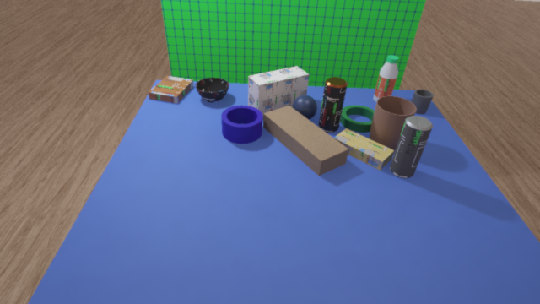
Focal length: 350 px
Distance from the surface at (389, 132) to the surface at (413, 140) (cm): 11 centimetres
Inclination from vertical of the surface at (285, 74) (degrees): 89 deg
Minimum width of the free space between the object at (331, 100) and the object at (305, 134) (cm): 4 centimetres
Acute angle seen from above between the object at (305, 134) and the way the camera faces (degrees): 36 deg
